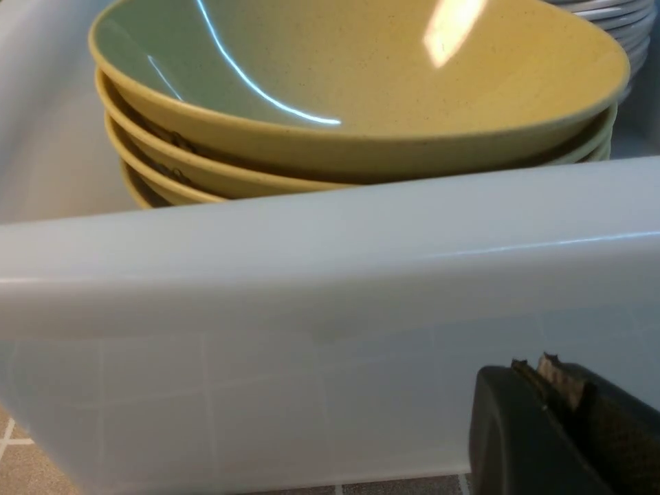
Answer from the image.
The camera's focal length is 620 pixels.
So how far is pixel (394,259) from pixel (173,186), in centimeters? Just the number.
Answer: 12.1
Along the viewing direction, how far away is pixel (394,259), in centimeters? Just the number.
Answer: 12.7
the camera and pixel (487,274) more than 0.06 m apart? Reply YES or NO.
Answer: YES
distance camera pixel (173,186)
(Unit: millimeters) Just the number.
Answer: 223
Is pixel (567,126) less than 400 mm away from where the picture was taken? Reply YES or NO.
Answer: YES
